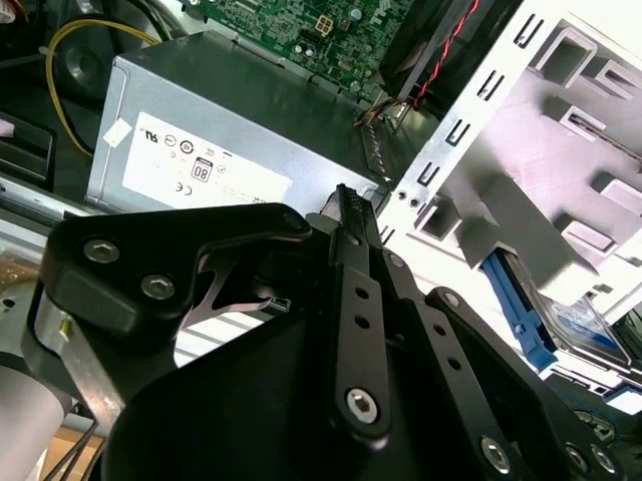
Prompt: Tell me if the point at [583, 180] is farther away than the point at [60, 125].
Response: yes

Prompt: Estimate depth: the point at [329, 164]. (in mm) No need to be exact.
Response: 194

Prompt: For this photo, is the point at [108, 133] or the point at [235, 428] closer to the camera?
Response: point at [235, 428]

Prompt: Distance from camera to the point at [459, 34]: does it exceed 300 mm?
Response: no

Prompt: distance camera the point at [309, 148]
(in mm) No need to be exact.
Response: 192

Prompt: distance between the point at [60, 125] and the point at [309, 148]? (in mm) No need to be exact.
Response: 211

